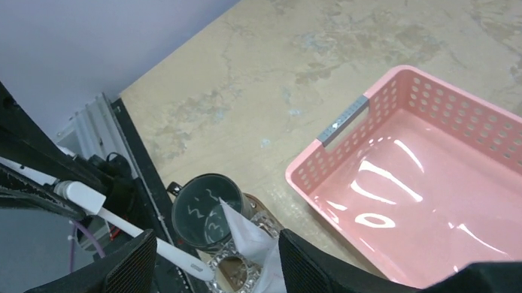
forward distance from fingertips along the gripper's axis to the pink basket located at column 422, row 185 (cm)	19
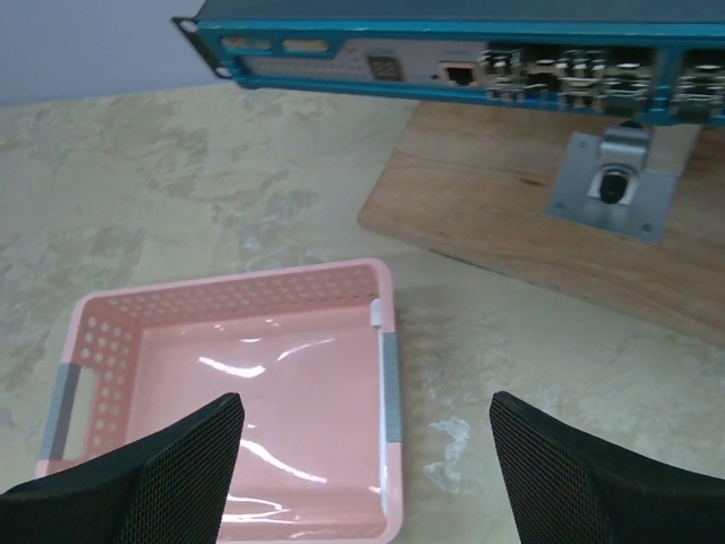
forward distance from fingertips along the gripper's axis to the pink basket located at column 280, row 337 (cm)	24
